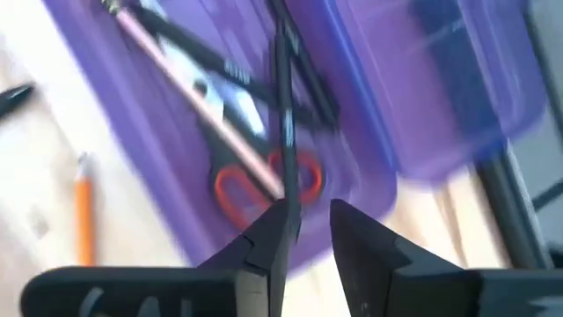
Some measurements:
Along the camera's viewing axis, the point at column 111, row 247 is 0.18 m out.
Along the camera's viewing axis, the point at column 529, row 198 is 0.25 m out.
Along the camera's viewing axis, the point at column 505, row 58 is 0.23 m out.
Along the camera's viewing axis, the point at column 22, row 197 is 0.17 m out.
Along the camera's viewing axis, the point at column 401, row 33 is 0.22 m out.
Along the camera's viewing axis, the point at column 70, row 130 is 0.17 m out.
